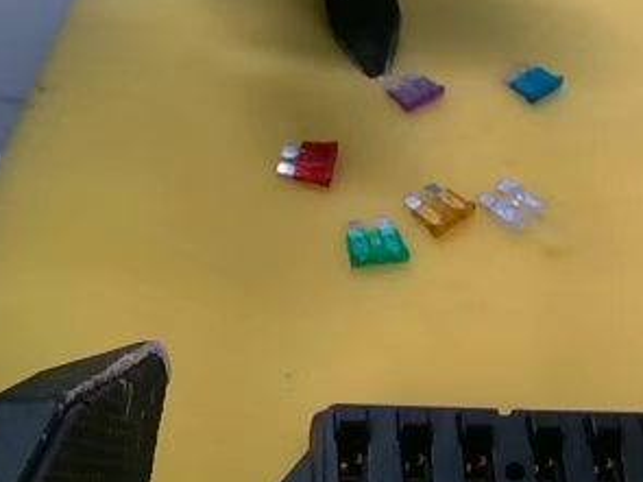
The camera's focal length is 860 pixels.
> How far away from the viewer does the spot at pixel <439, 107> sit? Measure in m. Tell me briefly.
0.300m from the camera.
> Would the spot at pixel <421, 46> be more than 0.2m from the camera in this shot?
yes
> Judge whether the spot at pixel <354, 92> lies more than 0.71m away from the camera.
no
